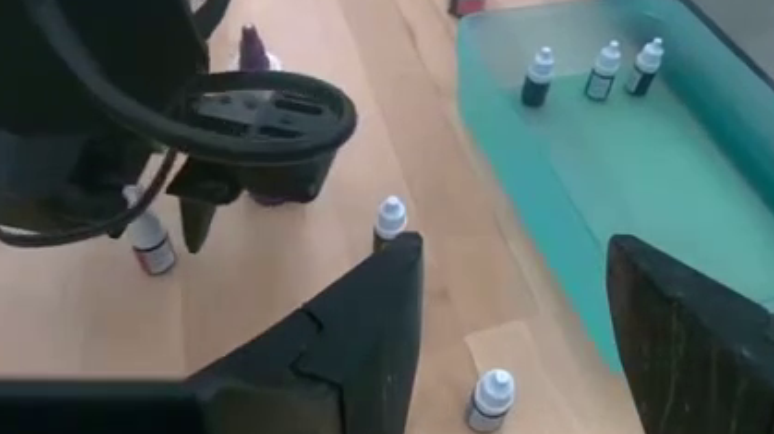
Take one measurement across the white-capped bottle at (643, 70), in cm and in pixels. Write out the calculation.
Actual size ~ 4.6 cm
Opposite edges: (632, 92), (661, 39)
Apparent size = sqrt((661 - 632)**2 + (92 - 39)**2) = 60 px
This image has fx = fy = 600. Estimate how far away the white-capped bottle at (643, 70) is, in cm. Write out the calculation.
Depth = focal length * actual size / apparent size = 600 * 4.6 / 60 = 46.0 cm
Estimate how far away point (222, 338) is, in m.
0.313
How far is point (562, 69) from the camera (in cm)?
48.1
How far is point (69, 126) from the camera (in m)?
0.169
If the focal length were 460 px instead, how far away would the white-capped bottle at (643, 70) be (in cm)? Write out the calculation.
Depth = focal length * actual size / apparent size = 460 * 4.6 / 60 = 35.3 cm
